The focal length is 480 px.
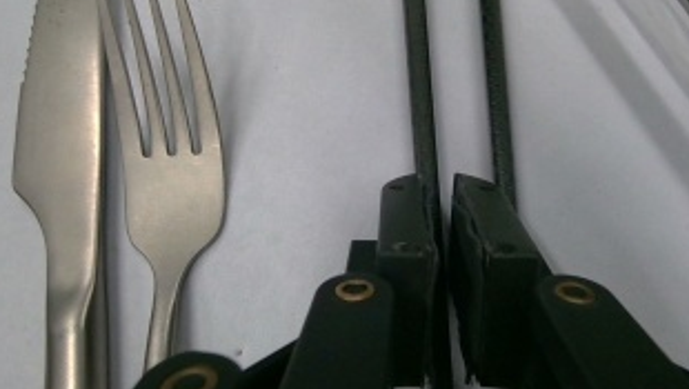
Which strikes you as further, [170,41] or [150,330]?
[170,41]

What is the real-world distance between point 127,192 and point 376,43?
0.230 ft

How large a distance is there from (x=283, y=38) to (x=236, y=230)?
50 mm

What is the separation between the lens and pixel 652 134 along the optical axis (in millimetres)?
112

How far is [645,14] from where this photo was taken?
120mm

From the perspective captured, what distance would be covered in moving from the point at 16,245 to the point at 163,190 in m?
0.034

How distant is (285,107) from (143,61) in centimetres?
3.7

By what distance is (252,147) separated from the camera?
119mm

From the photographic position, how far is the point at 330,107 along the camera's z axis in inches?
4.71

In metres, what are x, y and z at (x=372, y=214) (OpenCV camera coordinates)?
(0.007, 0.005, 0.112)

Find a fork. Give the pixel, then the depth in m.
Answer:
(167, 154), 0.118 m

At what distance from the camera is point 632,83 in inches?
4.54

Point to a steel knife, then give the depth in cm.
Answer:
[56,134], 12.0 cm

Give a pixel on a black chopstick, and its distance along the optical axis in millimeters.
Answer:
(416,45), 121 millimeters

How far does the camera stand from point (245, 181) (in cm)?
11.7

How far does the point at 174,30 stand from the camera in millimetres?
128

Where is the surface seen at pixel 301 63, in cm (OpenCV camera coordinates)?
(-1.1, -3.3, 12.3)

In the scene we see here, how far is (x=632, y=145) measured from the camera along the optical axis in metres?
0.111
